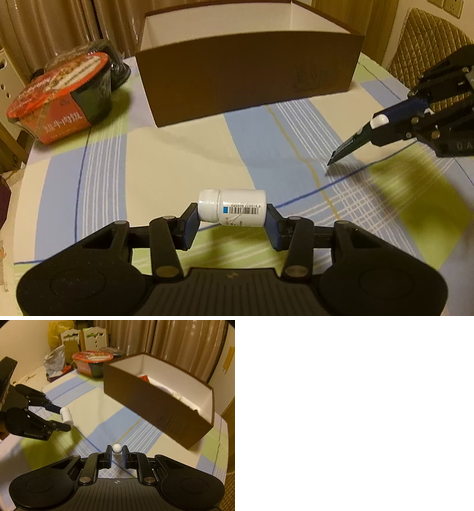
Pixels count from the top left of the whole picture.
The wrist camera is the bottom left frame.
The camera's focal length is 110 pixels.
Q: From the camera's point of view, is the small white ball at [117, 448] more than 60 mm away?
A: Yes.
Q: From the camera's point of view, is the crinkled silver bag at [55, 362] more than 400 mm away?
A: Yes.
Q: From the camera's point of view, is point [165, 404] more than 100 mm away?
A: Yes.
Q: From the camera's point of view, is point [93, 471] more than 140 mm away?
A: No.
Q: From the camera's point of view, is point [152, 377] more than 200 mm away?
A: Yes.
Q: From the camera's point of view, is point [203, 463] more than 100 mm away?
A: Yes.
